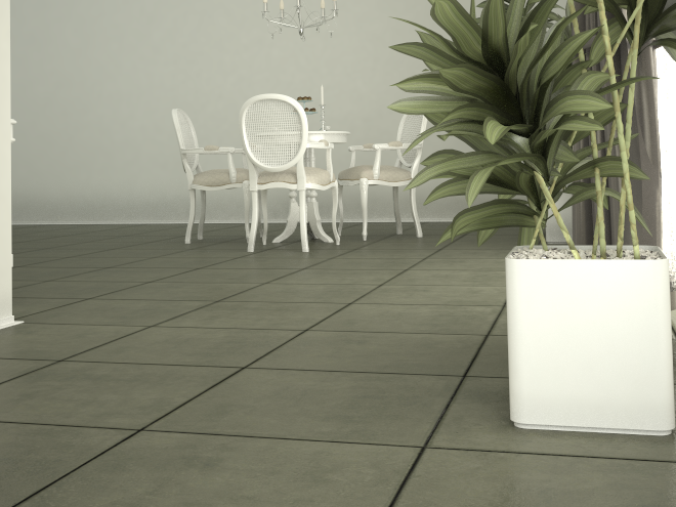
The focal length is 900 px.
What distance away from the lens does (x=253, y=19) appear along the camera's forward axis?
9343 mm

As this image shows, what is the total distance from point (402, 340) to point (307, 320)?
1.76 feet

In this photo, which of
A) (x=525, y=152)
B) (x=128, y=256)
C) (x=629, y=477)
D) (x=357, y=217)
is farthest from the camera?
(x=357, y=217)

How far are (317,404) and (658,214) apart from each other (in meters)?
1.32

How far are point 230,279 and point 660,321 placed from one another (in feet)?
10.1

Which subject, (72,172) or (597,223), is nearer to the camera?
(597,223)

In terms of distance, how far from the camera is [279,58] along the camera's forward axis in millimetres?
9308

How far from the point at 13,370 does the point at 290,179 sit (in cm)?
361

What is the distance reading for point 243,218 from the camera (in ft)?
31.4

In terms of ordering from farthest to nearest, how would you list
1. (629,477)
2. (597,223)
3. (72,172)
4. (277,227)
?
(72,172) → (277,227) → (597,223) → (629,477)

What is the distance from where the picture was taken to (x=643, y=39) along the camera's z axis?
210cm

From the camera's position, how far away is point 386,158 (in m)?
9.12

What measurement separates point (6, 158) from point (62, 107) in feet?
23.1

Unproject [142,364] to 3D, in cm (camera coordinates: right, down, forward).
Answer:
(-56, 32, 269)

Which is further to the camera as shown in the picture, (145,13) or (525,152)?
(145,13)

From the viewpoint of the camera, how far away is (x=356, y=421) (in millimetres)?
2044

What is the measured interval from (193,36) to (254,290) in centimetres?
599

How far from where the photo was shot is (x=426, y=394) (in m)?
2.26

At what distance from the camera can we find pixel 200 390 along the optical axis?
7.72 feet

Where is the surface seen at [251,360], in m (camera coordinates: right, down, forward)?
(-0.25, 0.31, 2.71)

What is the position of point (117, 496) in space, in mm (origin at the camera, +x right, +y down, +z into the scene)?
(-379, 411, 1623)

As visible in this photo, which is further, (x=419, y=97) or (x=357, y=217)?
(x=357, y=217)

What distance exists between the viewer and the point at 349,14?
9068mm
